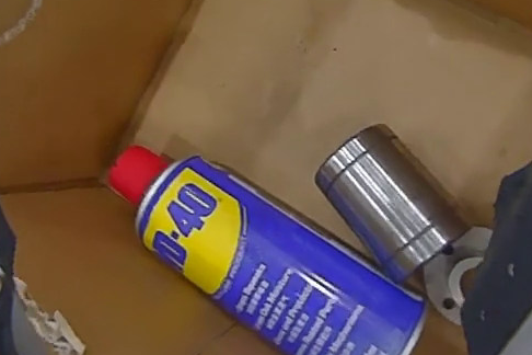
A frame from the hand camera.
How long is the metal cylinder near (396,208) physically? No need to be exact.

~68 millimeters.

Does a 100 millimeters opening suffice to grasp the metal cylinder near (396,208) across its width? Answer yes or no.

Yes.

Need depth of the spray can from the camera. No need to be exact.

~250 millimeters.

